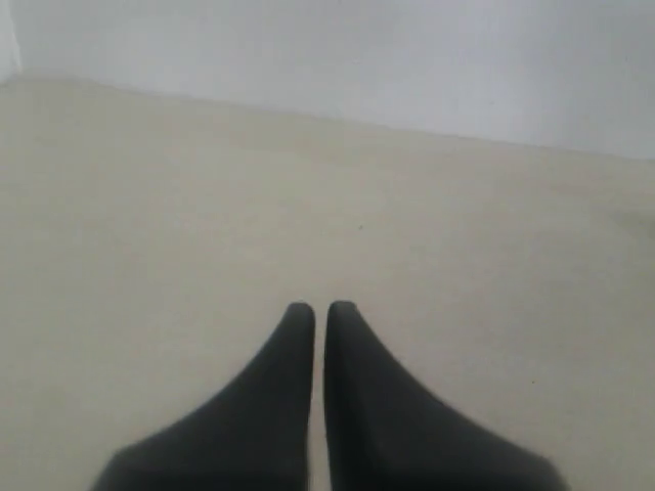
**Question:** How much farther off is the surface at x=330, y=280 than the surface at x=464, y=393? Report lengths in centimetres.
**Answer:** Approx. 7.5 cm

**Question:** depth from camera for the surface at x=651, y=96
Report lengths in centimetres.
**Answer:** Approx. 58.9 cm

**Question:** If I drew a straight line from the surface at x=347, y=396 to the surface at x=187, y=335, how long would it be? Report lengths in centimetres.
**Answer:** Approx. 29.3 cm

